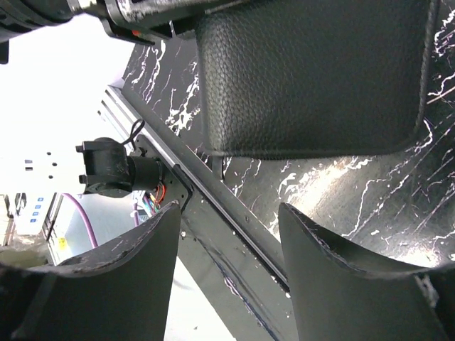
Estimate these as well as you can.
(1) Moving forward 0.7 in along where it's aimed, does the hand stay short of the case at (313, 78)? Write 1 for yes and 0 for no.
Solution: 1
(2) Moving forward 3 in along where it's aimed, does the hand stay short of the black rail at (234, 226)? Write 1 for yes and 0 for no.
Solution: 1
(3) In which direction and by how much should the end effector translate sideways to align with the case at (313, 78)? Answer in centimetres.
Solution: 3.9 cm right or so.
